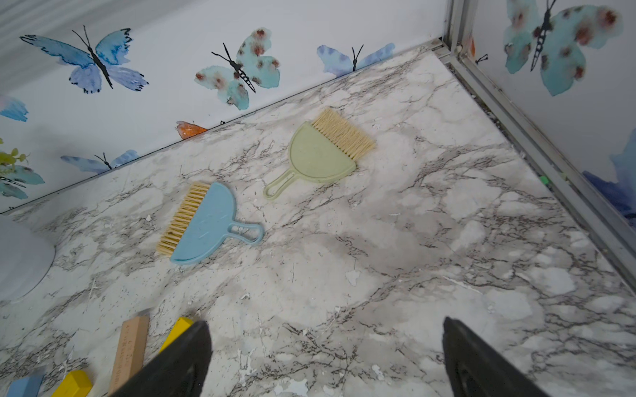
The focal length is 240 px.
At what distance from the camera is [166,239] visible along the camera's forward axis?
0.346 metres

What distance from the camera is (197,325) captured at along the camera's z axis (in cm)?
9.0

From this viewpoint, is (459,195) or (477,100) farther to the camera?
(477,100)

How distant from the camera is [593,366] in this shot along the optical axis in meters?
0.177

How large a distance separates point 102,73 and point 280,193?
350mm

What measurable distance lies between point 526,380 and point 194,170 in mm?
450

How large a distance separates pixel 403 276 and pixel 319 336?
0.101 meters

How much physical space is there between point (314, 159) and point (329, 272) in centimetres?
14.9

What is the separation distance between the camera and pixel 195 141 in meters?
0.453

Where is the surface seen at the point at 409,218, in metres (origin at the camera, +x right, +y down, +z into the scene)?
(0.104, 0.021, 0.269)

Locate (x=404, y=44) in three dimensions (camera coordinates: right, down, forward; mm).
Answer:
(154, -254, 425)

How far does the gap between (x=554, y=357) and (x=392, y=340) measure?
0.121 meters

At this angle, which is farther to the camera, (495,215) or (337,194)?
(337,194)

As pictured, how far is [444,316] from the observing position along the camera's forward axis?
21.7 cm

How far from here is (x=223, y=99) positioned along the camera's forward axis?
0.452 m

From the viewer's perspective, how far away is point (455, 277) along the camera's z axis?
0.752 feet

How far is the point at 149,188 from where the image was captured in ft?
1.390

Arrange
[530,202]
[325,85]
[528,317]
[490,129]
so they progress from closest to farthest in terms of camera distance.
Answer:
[528,317] < [530,202] < [490,129] < [325,85]

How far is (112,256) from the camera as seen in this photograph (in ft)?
1.214

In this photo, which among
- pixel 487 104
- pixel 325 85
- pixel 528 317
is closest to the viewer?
pixel 528 317

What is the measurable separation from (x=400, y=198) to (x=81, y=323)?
0.447 m

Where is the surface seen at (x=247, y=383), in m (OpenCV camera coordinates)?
(-0.068, 0.169, 0.235)

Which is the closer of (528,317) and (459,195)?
(528,317)
